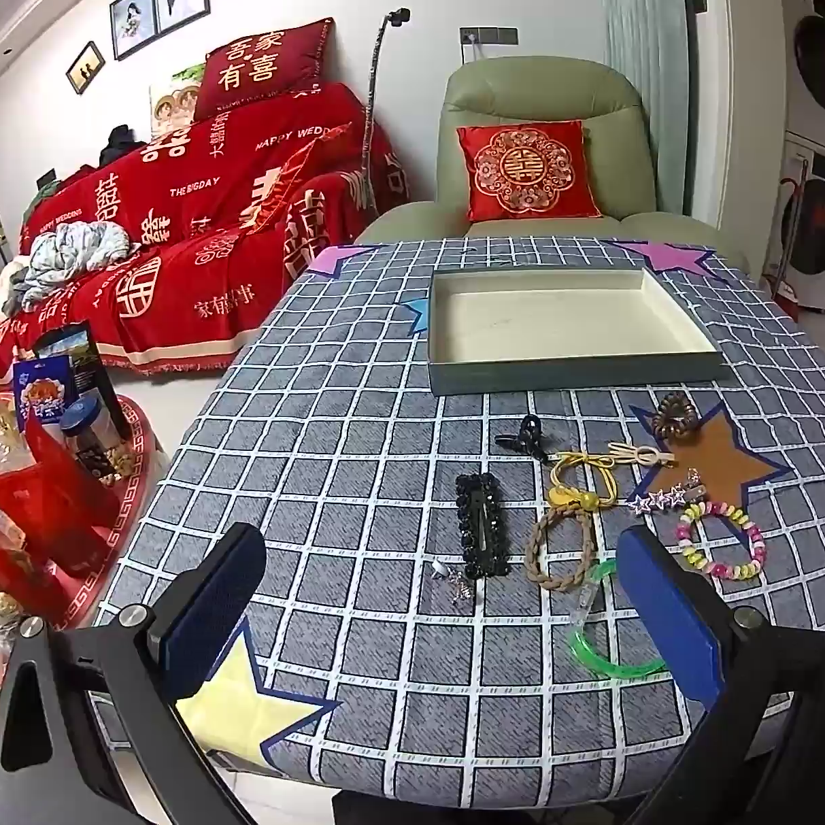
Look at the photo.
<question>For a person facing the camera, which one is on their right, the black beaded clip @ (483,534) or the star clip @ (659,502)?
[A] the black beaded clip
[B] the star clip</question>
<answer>[A] the black beaded clip</answer>
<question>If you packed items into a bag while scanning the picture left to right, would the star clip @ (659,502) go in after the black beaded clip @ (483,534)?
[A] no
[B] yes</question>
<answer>[B] yes</answer>
